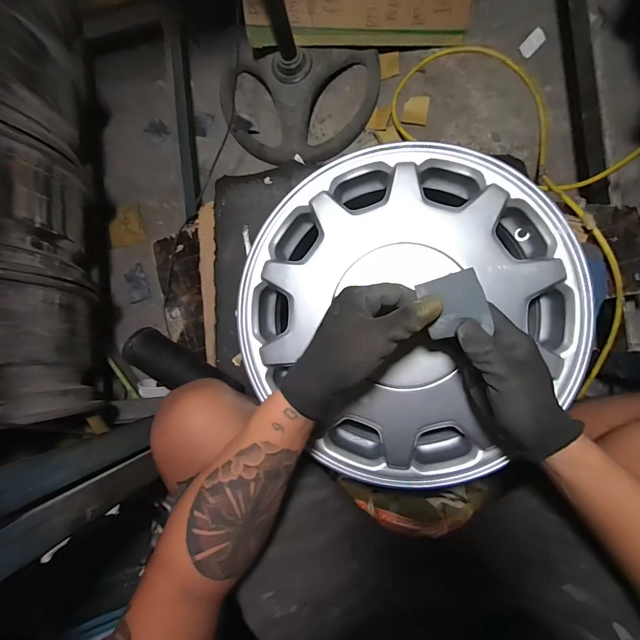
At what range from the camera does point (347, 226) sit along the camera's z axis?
1.389ft

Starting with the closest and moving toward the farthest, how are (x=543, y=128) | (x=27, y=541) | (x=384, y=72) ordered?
(x=27, y=541)
(x=543, y=128)
(x=384, y=72)

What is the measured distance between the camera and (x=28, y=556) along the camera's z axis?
0.336 m

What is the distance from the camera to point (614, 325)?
590 millimetres

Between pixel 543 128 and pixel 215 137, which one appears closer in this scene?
pixel 543 128

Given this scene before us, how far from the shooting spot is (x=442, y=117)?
2.686ft

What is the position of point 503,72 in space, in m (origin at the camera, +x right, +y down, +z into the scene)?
(0.437, -0.590, 0.792)

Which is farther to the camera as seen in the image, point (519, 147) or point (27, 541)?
point (519, 147)

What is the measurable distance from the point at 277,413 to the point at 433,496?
1.478ft

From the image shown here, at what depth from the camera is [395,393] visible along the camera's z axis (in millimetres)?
413

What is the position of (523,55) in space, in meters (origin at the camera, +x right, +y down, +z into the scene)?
(0.479, -0.623, 0.783)

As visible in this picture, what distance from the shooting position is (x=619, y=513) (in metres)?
0.266

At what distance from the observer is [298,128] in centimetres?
83.9

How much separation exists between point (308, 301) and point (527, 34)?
89.6 centimetres

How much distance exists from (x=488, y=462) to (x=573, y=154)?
748 millimetres

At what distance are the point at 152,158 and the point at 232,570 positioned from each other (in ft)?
3.273

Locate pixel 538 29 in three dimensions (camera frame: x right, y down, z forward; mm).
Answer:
(517, -686, 785)

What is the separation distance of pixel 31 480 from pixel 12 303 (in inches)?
12.42

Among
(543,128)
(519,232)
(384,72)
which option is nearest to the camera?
(519,232)

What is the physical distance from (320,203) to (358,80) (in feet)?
2.042

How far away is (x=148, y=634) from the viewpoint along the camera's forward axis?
252 millimetres

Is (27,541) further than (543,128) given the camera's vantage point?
No

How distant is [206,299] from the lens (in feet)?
2.205
